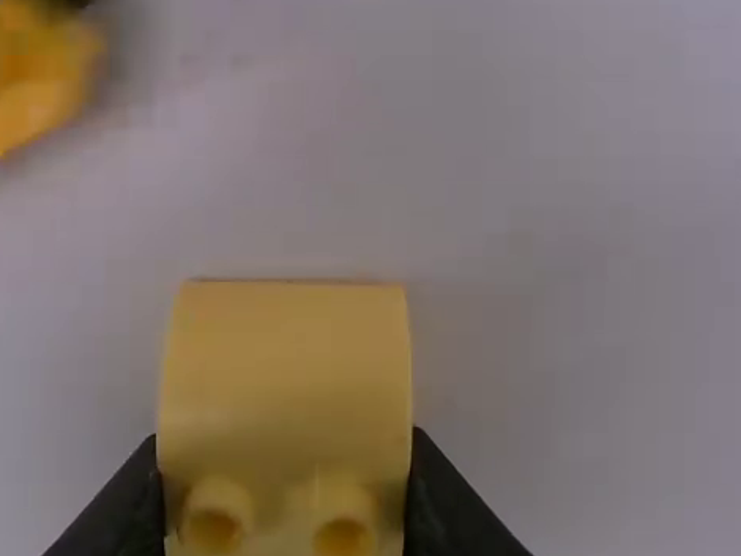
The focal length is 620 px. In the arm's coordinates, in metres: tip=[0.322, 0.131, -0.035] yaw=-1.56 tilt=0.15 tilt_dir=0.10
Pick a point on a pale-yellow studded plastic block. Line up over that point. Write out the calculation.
Pale-yellow studded plastic block: at (284, 358)
Spot straight below the gripper: (287, 465)
Gap right in the image ≈ 0.000 m
Gap up in the image ≈ 0.024 m
Image right, in the arm's axes = (cos(yaw), sin(yaw)) = (cos(-1.56), sin(-1.56)) = (0.011, -1.000)
Image up, in the arm's axes = (-sin(yaw), cos(yaw)) = (1.000, 0.011)
Move = gap right × image right + gap up × image up = 0.000 × (0.011, -1.000) + 0.024 × (1.000, 0.011) = (0.024, 0.000) m
Goal = tip + move = (0.322, 0.131) + (0.024, 0.000) = (0.346, 0.131) m
Length of the move = √(0.024² + 0.000²) = 0.024 m
Lined up before the move (within 0.02 m)? 0.024 ≥ 0.02, so no
